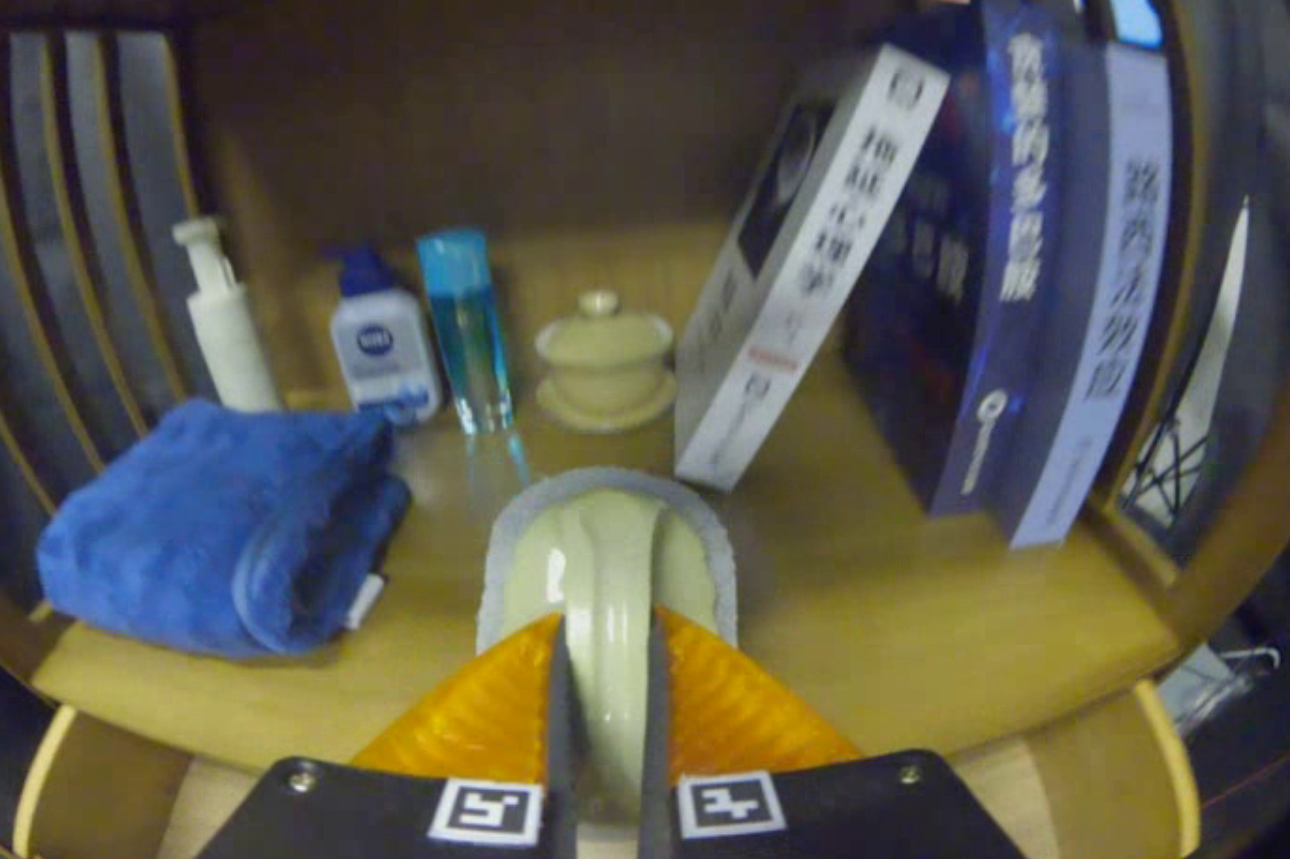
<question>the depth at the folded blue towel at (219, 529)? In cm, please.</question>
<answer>around 21 cm</answer>
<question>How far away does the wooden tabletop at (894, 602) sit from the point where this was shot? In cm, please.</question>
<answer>around 23 cm</answer>
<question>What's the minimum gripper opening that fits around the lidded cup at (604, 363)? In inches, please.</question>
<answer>around 3 in</answer>
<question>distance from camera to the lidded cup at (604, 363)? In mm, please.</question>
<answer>around 341 mm</answer>
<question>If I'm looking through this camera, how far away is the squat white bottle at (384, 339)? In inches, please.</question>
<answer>around 15 in</answer>
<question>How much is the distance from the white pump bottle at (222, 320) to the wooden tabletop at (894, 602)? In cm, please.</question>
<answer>around 41 cm</answer>
